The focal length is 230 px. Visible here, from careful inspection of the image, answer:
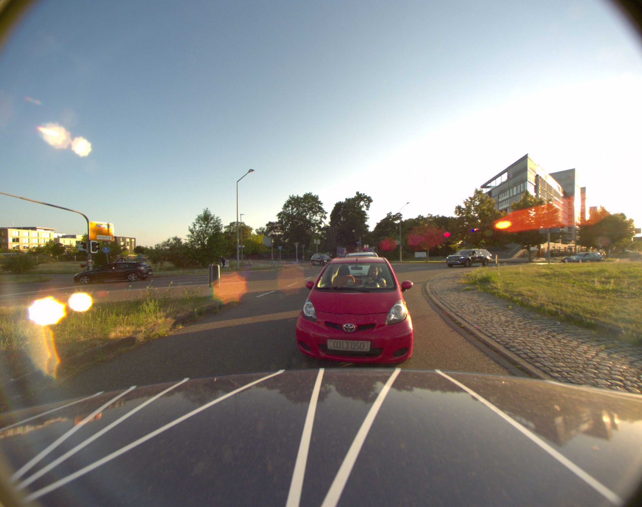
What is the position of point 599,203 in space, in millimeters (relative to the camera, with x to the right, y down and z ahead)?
(70781, -13414, 57619)

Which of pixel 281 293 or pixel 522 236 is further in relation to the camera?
pixel 522 236

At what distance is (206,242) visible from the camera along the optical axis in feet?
91.1

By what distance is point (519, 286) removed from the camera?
8.30m

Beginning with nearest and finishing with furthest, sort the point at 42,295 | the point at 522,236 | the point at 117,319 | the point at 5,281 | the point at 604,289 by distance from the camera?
1. the point at 117,319
2. the point at 604,289
3. the point at 42,295
4. the point at 5,281
5. the point at 522,236

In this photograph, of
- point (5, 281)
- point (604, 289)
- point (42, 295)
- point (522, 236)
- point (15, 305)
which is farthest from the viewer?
point (522, 236)

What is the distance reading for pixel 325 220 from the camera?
221ft

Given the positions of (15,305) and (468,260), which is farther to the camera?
(468,260)

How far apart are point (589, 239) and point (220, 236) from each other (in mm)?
76604

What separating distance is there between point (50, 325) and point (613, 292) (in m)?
14.3

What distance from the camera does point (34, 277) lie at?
64.4 feet

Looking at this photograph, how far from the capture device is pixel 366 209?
5053 centimetres

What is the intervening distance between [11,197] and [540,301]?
25.8 m

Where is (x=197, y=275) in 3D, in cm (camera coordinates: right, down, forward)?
(-1117, 174, 2017)

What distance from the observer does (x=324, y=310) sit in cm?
322

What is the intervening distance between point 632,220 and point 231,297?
289ft

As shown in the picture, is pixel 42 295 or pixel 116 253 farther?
pixel 116 253

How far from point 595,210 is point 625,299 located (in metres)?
82.2

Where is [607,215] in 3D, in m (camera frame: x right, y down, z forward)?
(62.81, -8.81, 49.68)

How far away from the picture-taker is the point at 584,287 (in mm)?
7703

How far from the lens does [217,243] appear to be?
95.6 ft

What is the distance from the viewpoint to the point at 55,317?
568 centimetres

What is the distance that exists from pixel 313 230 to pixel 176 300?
63763 mm
